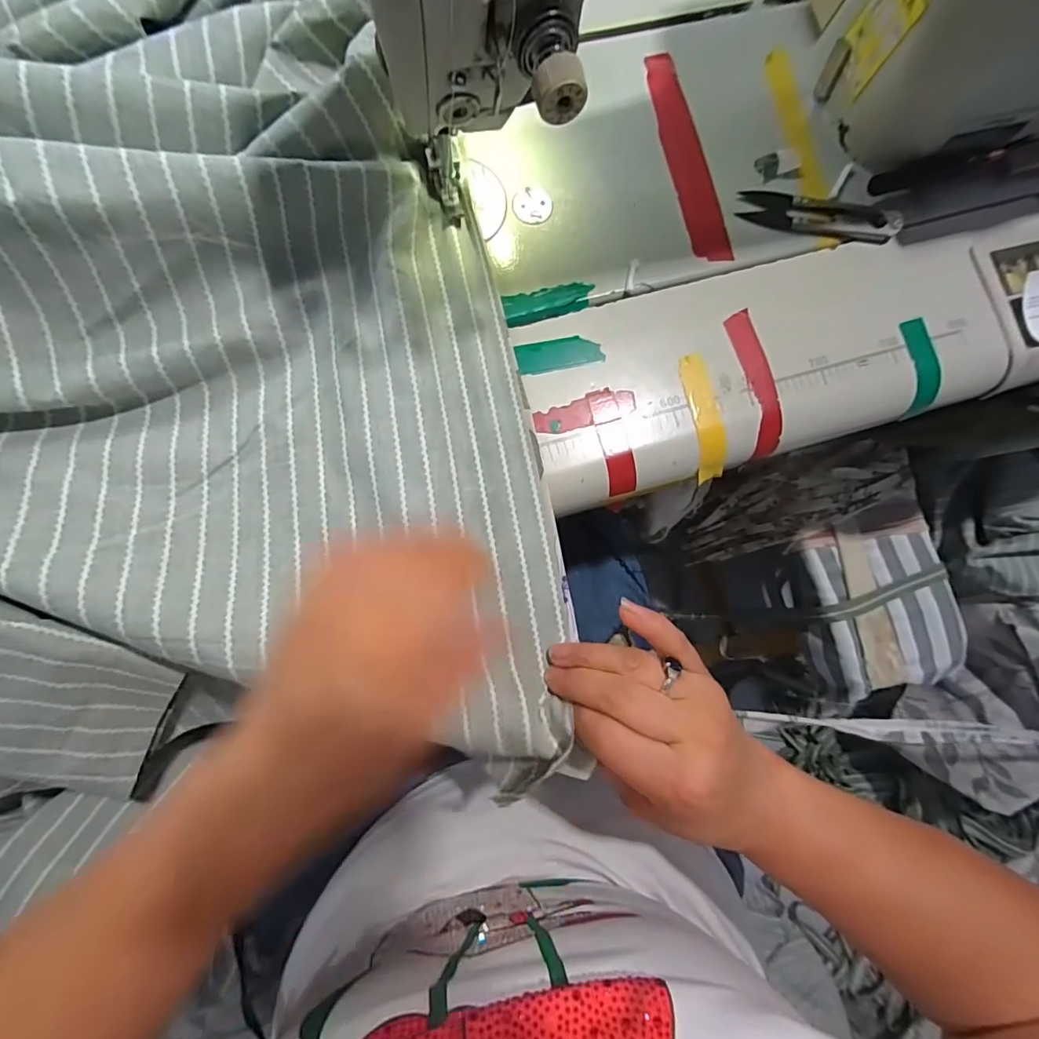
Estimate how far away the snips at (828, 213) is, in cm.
31.7
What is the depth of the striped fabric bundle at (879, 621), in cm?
64.0
